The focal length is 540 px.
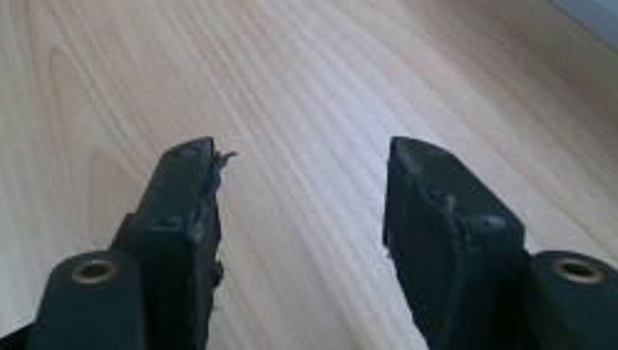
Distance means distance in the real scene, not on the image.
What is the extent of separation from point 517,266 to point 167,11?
190mm

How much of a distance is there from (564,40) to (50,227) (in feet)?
0.638

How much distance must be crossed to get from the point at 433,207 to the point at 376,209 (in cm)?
9.5

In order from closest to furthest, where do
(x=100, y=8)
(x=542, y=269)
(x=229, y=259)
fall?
(x=542, y=269), (x=229, y=259), (x=100, y=8)

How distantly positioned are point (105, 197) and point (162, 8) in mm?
87

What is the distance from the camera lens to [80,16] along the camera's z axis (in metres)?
0.227

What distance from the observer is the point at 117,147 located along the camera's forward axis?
0.197 m

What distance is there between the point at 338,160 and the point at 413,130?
0.028m

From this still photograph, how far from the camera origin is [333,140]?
0.190 meters

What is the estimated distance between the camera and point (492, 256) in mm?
76

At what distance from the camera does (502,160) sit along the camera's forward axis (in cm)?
18.1

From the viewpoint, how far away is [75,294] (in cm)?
6.5

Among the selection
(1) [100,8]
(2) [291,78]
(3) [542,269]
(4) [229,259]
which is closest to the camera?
(3) [542,269]

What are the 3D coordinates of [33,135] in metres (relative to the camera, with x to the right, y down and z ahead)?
(-0.109, -0.016, 0.203)

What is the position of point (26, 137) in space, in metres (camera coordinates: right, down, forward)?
(-0.112, -0.015, 0.203)

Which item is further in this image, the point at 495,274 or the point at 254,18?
the point at 254,18

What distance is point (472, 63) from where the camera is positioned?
0.648ft

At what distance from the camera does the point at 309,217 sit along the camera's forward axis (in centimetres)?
17.9

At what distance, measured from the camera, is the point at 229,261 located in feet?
0.575

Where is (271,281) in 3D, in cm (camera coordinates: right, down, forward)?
(-1.2, 3.3, 17.1)

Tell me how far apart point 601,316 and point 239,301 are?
0.397 feet

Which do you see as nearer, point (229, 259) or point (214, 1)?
point (229, 259)

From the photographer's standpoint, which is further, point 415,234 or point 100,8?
point 100,8
